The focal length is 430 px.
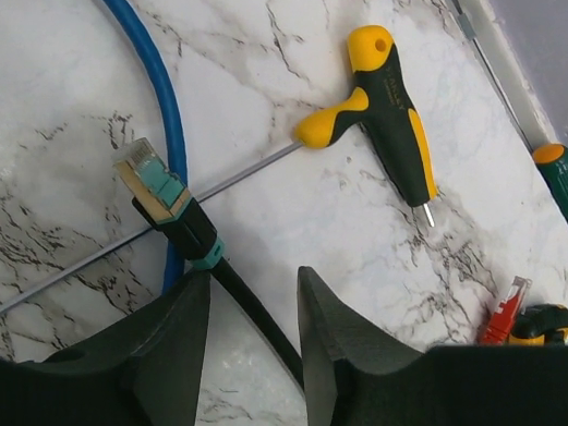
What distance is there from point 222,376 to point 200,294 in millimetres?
42

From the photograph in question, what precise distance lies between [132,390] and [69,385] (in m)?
0.025

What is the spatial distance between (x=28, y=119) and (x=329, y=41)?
0.378 feet

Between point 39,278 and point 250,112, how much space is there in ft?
0.298

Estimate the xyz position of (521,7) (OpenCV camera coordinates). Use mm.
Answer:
(121, -105, 222)

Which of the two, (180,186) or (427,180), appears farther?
(427,180)

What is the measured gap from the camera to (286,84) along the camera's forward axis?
167mm

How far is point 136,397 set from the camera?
7.6 cm

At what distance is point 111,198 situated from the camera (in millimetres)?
138

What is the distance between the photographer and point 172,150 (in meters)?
0.140

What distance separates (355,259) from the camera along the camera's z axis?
186 mm

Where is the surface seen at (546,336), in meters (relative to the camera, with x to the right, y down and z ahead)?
(0.139, 0.065, 0.226)

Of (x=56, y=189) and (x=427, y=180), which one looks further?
(x=427, y=180)

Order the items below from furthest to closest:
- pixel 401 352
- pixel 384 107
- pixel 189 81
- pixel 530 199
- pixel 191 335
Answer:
1. pixel 530 199
2. pixel 384 107
3. pixel 189 81
4. pixel 191 335
5. pixel 401 352

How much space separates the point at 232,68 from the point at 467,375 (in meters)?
0.142

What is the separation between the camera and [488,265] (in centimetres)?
22.7

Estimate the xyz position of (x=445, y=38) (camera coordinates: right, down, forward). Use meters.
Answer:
(0.077, -0.084, 0.208)

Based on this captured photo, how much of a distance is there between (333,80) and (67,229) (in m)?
0.116

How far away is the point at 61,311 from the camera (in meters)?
0.131

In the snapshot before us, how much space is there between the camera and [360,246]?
0.186m

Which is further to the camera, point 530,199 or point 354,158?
point 530,199

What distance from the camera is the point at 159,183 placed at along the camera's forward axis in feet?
0.405

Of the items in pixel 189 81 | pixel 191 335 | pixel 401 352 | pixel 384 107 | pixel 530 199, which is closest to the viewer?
pixel 401 352
